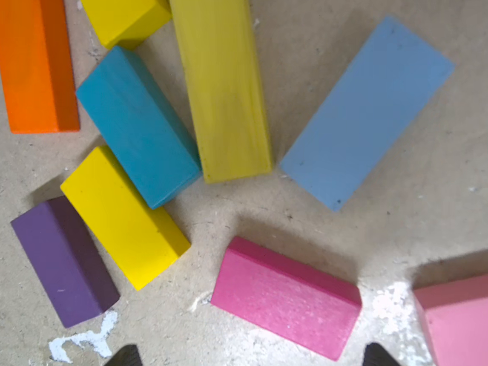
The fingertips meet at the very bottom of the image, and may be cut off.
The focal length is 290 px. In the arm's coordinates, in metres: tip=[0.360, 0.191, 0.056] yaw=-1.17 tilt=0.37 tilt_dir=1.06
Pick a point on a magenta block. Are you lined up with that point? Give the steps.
Magenta block: at (284, 297)
Going straight down, the gripper lands at: (266, 309)
Gap right in the picture ≈ 0.008 m
Gap up in the picture ≈ 0.005 m
Picture right, in the arm's axes = (cos(yaw), sin(yaw)) = (cos(-1.17), sin(-1.17)) = (0.390, -0.921)
Picture up, in the arm's axes = (-sin(yaw), cos(yaw)) = (0.921, 0.390)
Move = gap right × picture right + gap up × picture up = 0.008 × (0.390, -0.921) + 0.005 × (0.921, 0.390) = (0.008, -0.005) m
New position = tip + move = (0.360, 0.191) + (0.008, -0.005) = (0.368, 0.186) m
Length of the move = √(0.008² + (-0.005)²) = 0.009 m
Lined up (within 0.02 m)? 0.009 < 0.02, so yes
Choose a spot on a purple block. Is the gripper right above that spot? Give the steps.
Purple block: at (62, 262)
Going straight down, the gripper lands at: (266, 309)
Gap right in the picture ≈ -0.105 m
Gap up in the picture ≈ 0.010 m
Picture right, in the arm's axes = (cos(yaw), sin(yaw)) = (cos(-1.17), sin(-1.17)) = (0.390, -0.921)
Picture up, in the arm's axes = (-sin(yaw), cos(yaw)) = (0.921, 0.390)
Move = gap right × picture right + gap up × picture up = -0.105 × (0.390, -0.921) + 0.010 × (0.921, 0.390) = (-0.032, 0.101) m
New position = tip + move = (0.360, 0.191) + (-0.032, 0.101) = (0.328, 0.292) m
Length of the move = √((-0.032)² + 0.101²) = 0.106 m
Lined up (within 0.02 m)? 0.106 ≥ 0.02, so no
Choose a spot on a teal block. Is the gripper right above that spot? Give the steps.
Teal block: at (139, 128)
Going straight down, the gripper lands at: (266, 309)
Gap right in the picture ≈ -0.056 m
Gap up in the picture ≈ 0.071 m
Picture right, in the arm's axes = (cos(yaw), sin(yaw)) = (cos(-1.17), sin(-1.17)) = (0.390, -0.921)
Picture up, in the arm's axes = (-sin(yaw), cos(yaw)) = (0.921, 0.390)
Move = gap right × picture right + gap up × picture up = -0.056 × (0.390, -0.921) + 0.071 × (0.921, 0.390) = (0.044, 0.079) m
New position = tip + move = (0.360, 0.191) + (0.044, 0.079) = (0.404, 0.270) m
Length of the move = √(0.044² + 0.079²) = 0.090 m
Lined up (within 0.02 m)? 0.090 ≥ 0.02, so no
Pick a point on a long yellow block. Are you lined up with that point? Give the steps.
Long yellow block: at (218, 62)
Going straight down, the gripper lands at: (266, 309)
Gap right in the picture ≈ -0.020 m
Gap up in the picture ≈ 0.094 m
Picture right, in the arm's axes = (cos(yaw), sin(yaw)) = (cos(-1.17), sin(-1.17)) = (0.390, -0.921)
Picture up, in the arm's axes = (-sin(yaw), cos(yaw)) = (0.921, 0.390)
Move = gap right × picture right + gap up × picture up = -0.020 × (0.390, -0.921) + 0.094 × (0.921, 0.390) = (0.079, 0.055) m
New position = tip + move = (0.360, 0.191) + (0.079, 0.055) = (0.439, 0.246) m
Length of the move = √(0.079² + 0.055²) = 0.096 m
Lined up (within 0.02 m)? 0.096 ≥ 0.02, so no
